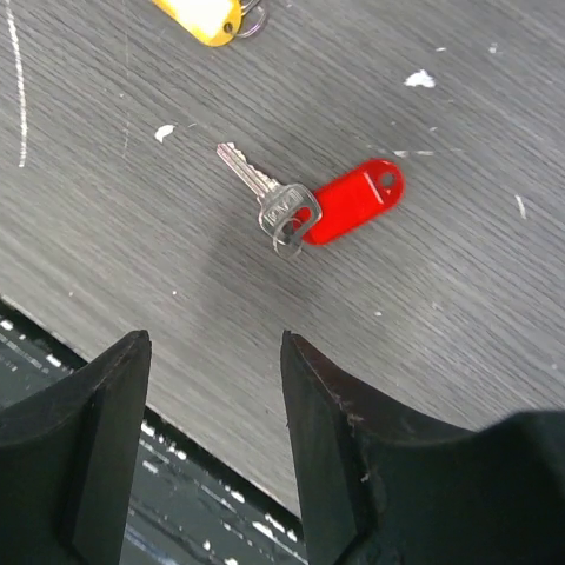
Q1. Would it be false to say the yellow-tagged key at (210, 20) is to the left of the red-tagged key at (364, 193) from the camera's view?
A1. no

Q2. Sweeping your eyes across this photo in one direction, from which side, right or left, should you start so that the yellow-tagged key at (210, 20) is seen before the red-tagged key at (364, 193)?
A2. left

